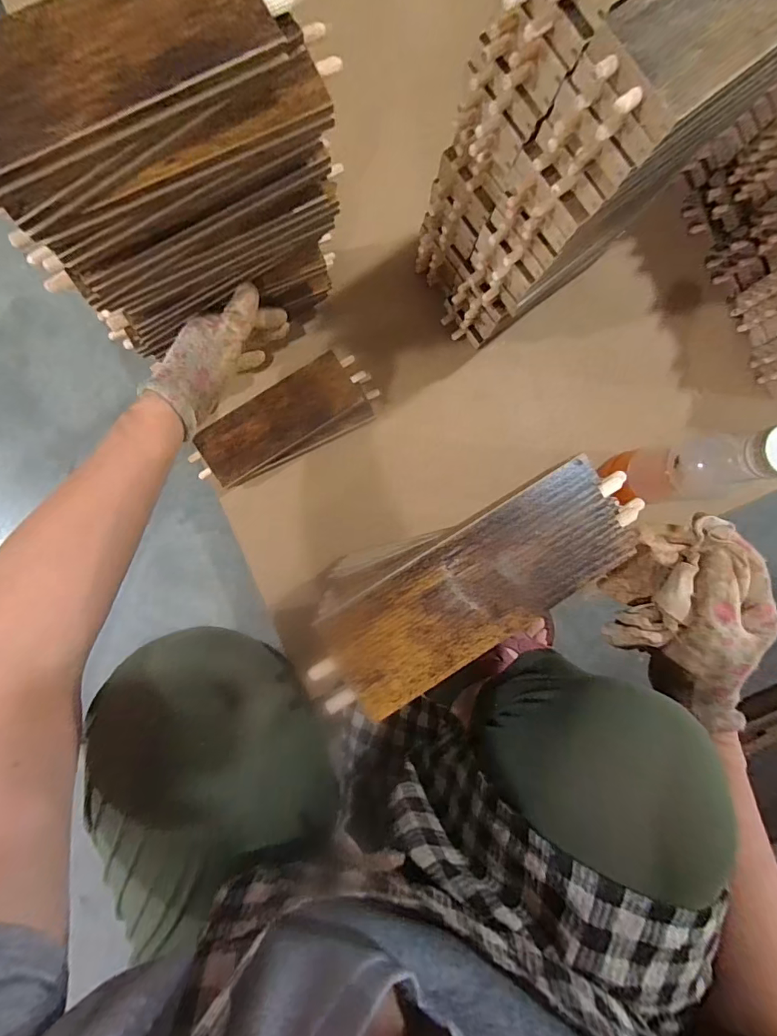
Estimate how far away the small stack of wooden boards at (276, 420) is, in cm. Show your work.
Endpoints: (208, 471), (367, 373)
Real size ~ 20.2 cm
Size in the image = sqrt((367 - 208)**2 + (471 - 373)**2) = 187 px
Focal length ~ 460 px
Distance = focal length * real size / size in the image = 460 * 20.2 / 187 = 49.7 cm
